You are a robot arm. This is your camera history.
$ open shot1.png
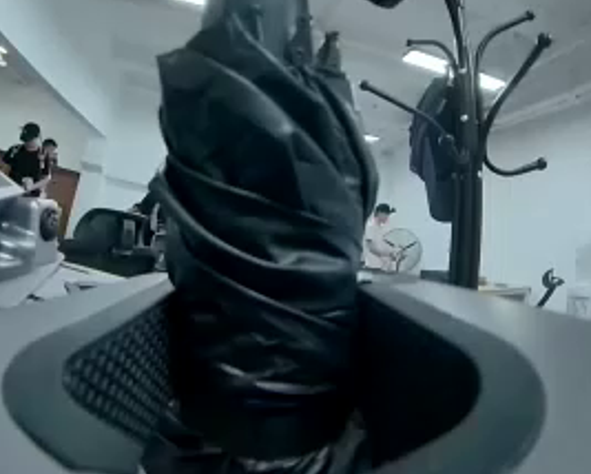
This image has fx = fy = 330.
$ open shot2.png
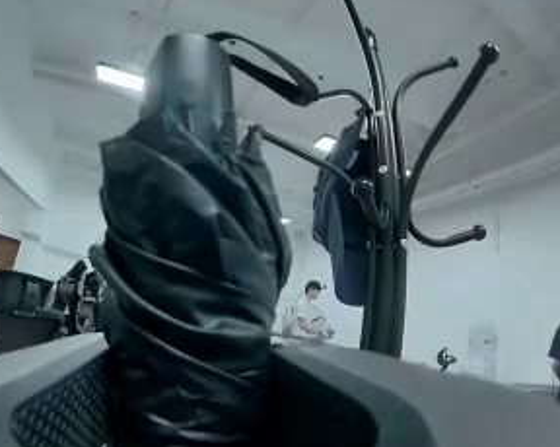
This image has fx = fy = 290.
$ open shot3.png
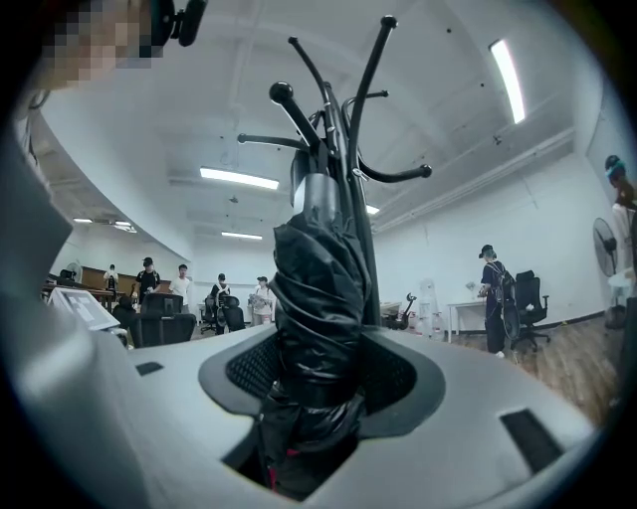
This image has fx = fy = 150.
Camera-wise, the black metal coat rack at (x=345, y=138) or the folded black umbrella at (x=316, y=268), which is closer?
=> The black metal coat rack at (x=345, y=138) and the folded black umbrella at (x=316, y=268) differ in depth, and the closer of them is the folded black umbrella.
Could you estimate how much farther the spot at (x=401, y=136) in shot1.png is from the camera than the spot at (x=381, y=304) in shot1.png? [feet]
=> The depth gap between the spot at (x=381, y=304) in shot1.png and the farther spot at (x=401, y=136) in shot1.png is 18.6 feet.
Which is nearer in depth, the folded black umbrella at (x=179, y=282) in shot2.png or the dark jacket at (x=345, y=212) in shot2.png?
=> Depth-wise, of the folded black umbrella at (x=179, y=282) in shot2.png and the dark jacket at (x=345, y=212) in shot2.png, the nearer is the folded black umbrella.
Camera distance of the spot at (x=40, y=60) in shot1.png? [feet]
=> The range from the camera to the spot at (x=40, y=60) in shot1.png is 8.2 feet.
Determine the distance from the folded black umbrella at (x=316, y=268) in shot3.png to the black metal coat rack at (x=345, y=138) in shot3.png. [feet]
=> From the folded black umbrella at (x=316, y=268) in shot3.png to the black metal coat rack at (x=345, y=138) in shot3.png it is 0.7 feet.
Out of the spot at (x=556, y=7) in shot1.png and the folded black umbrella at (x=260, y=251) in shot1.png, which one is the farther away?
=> Of the spot at (x=556, y=7) in shot1.png and the folded black umbrella at (x=260, y=251) in shot1.png, the one sitting further away is the spot at (x=556, y=7) in shot1.png.
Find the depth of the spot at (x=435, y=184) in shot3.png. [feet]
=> The distance from the camera to the spot at (x=435, y=184) in shot3.png is 8.9 feet.
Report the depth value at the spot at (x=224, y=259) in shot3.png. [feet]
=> Measured from the camera, the spot at (x=224, y=259) in shot3.png is 15.7 feet away.
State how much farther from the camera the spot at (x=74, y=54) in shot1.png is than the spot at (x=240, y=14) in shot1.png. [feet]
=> With the spot at (x=240, y=14) in shot1.png set to zero depth, the spot at (x=74, y=54) in shot1.png sits at 10.2 feet.
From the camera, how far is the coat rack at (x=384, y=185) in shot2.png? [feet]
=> The range from the camera to the coat rack at (x=384, y=185) in shot2.png is 1.3 feet.
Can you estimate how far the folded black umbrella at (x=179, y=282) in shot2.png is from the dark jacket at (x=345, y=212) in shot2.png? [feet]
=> As the crow flies, the dark jacket at (x=345, y=212) in shot2.png to the folded black umbrella at (x=179, y=282) in shot2.png is 1.2 feet.
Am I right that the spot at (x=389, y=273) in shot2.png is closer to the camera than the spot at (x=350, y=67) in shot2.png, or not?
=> yes
